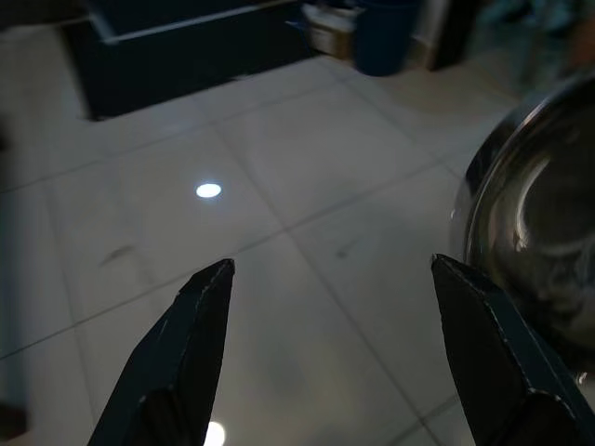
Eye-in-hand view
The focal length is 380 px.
**Question:** I want the one farther from the camera, the spot at pixel (200, 334) or the spot at pixel (17, 384).
**Answer:** It's the spot at pixel (17, 384).

**Question:** How far apart, point to point, are the spot at pixel (17, 384) and the spot at pixel (73, 359), in centimeters? Roughly is fine.
**Answer:** Close to 12 centimetres.

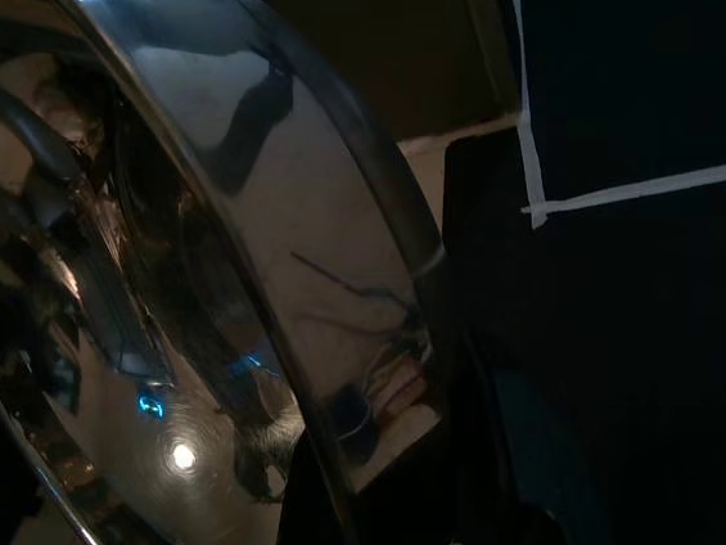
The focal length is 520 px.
**Question:** How far apart, point to point, are the spot at pixel (190, 522) and the spot at pixel (80, 372), in centimeters? Roughly is fine.
**Answer:** Close to 7 centimetres.

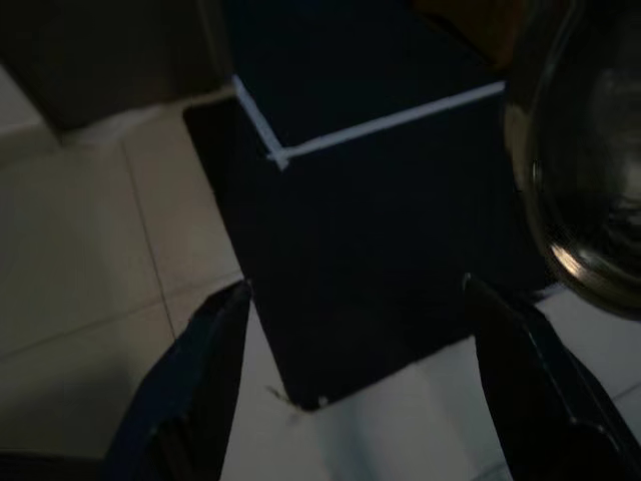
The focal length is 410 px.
**Question:** How far apart, point to point, are the spot at pixel (81, 15) and the spot at pixel (541, 370), in centimeters? Roughly is fine.
**Answer:** Close to 112 centimetres.

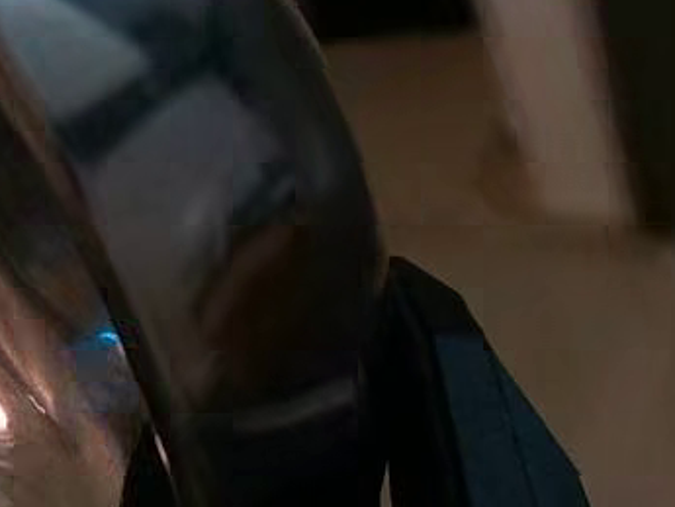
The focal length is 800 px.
**Question:** How far apart, point to point, are the spot at pixel (658, 457) and the spot at pixel (456, 466), in centimeters? Roughly is fine.
**Answer:** Close to 97 centimetres.

